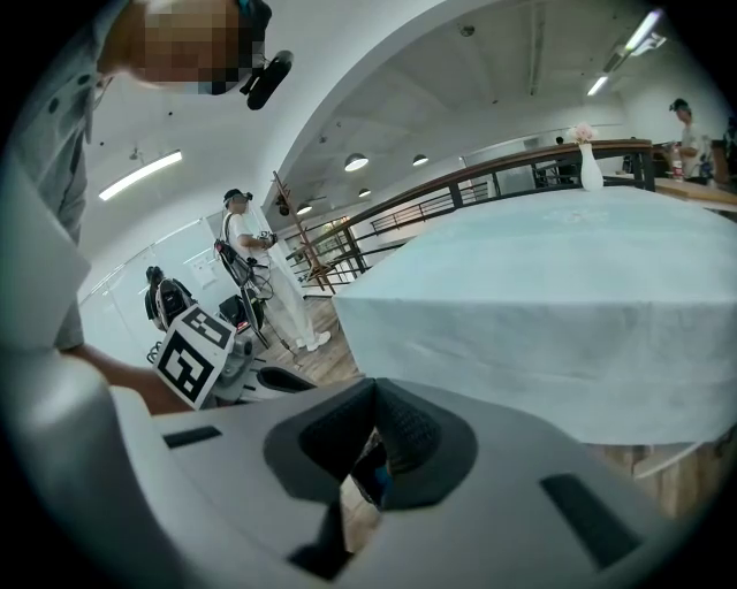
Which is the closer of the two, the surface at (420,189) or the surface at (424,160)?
The surface at (420,189).
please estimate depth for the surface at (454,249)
13.6 inches.
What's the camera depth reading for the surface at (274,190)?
99.3 inches.
